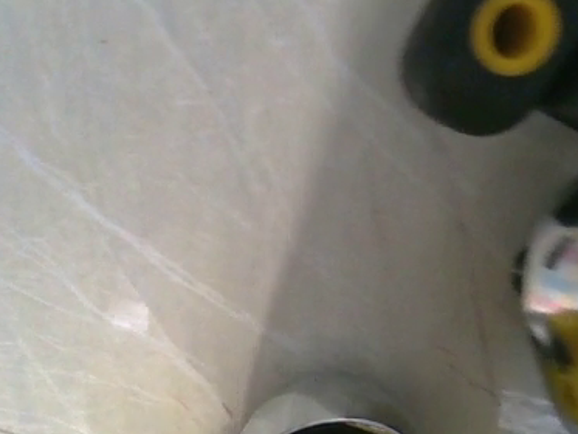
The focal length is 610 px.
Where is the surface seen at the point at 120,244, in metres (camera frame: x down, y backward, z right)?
(0.004, -0.084, -0.023)

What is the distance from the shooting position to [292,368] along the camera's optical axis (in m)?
0.088

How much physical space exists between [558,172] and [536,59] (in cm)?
2.2

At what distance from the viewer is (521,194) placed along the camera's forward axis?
0.078 m

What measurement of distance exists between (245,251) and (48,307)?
29 mm

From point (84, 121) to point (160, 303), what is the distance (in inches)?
1.03

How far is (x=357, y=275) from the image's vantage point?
0.273 feet

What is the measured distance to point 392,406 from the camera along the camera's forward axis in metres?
0.084

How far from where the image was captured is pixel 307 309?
85 mm

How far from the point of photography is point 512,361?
0.086 metres

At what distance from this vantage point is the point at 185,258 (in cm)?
8.4

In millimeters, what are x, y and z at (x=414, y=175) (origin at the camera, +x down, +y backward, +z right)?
(-5, -79, 16)

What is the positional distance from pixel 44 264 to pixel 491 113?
2.42 inches

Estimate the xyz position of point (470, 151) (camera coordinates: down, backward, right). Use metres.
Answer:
(-0.008, -0.077, 0.023)

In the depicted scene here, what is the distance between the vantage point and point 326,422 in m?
0.073

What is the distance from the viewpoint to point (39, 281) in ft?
0.283

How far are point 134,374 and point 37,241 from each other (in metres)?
0.023

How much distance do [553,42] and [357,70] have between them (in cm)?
2.4
